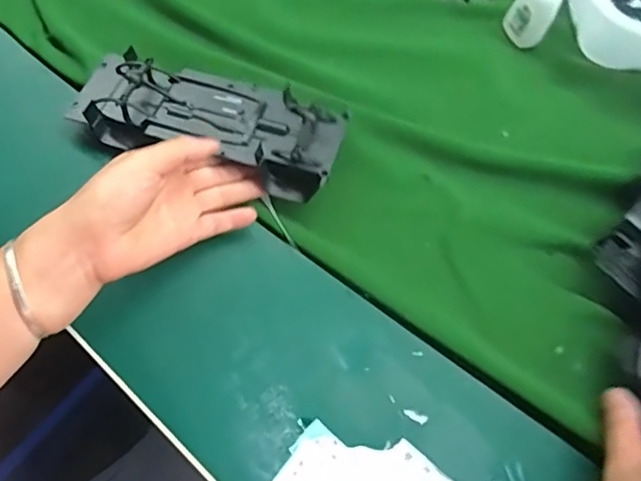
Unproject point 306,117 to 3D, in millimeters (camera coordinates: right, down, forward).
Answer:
(-11, -83, 378)

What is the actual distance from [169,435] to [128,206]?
0.448 feet

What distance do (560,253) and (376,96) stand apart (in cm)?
16.7

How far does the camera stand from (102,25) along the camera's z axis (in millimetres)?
430

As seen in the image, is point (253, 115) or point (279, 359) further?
point (253, 115)

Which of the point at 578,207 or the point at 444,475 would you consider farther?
the point at 578,207

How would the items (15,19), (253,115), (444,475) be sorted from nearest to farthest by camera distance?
(444,475) < (253,115) < (15,19)

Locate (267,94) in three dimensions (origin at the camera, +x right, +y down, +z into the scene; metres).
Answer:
(-0.040, -0.105, 0.397)

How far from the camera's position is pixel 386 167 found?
40.7 centimetres

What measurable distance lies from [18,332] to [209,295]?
4.55 inches

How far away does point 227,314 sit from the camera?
1.151ft

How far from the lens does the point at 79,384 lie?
0.741m

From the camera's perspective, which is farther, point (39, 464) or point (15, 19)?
point (39, 464)

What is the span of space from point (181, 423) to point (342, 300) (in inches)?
4.87

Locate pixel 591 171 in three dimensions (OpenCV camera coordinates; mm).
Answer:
(183, -49, 426)

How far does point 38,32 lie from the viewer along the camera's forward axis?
43.2 centimetres

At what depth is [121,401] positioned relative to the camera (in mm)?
754

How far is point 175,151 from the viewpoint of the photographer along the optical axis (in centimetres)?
31.6

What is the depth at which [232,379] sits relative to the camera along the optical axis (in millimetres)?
339

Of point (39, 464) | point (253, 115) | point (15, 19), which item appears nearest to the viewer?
point (253, 115)

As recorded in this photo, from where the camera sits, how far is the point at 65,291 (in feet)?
0.950

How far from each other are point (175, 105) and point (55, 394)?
0.533 meters

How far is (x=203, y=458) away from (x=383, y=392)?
11.3cm
